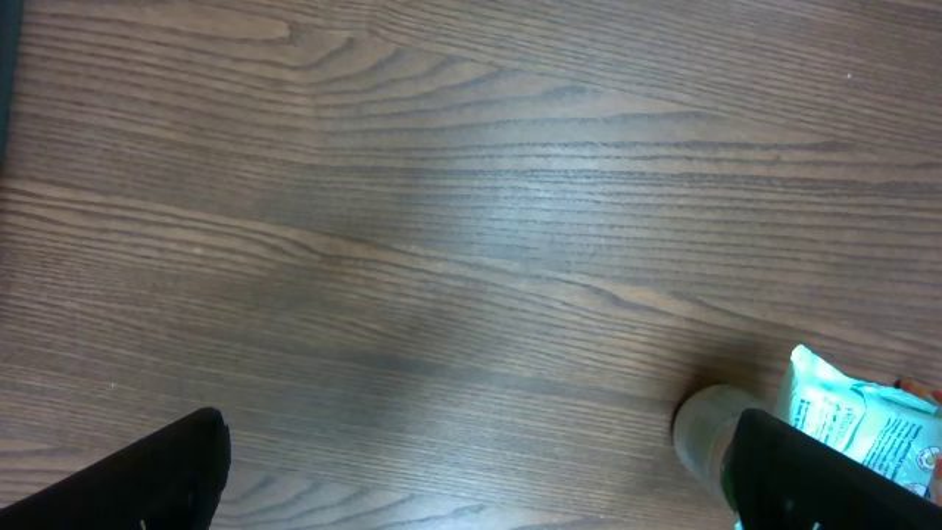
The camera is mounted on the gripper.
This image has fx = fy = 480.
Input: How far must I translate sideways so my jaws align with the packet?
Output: 10.4 inches right.
